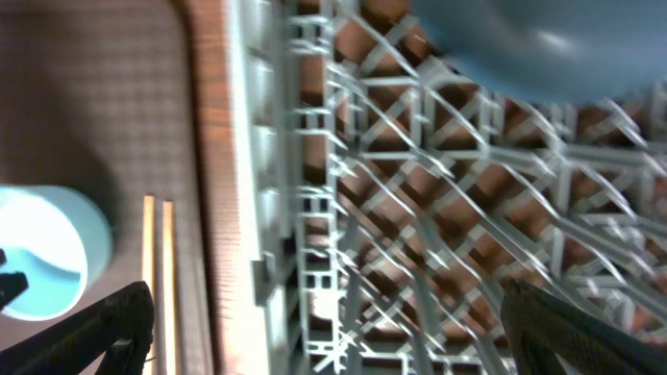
What is the depth gap between the gripper fingertips and the light blue cup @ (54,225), along the approach direction only? Answer: About 20.3cm, forward only.
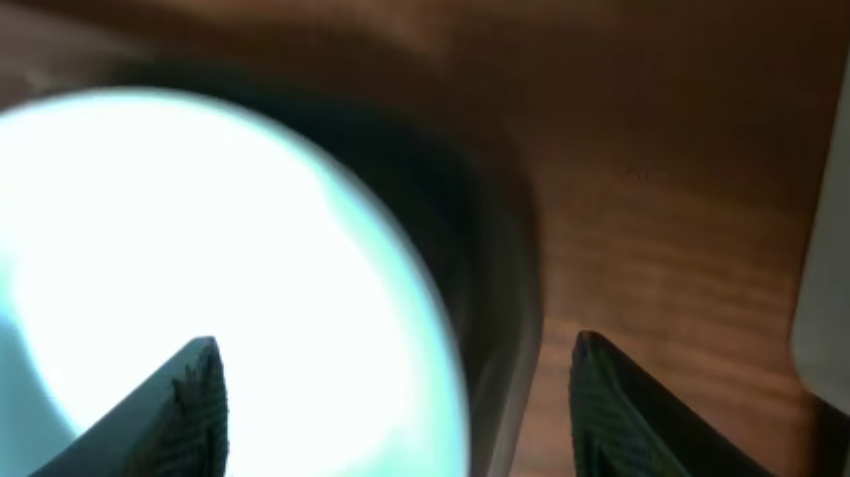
What is the depth gap between the gripper fingertips and the light blue cup, along the approach direction only? Answer: About 6.1cm, forward only.
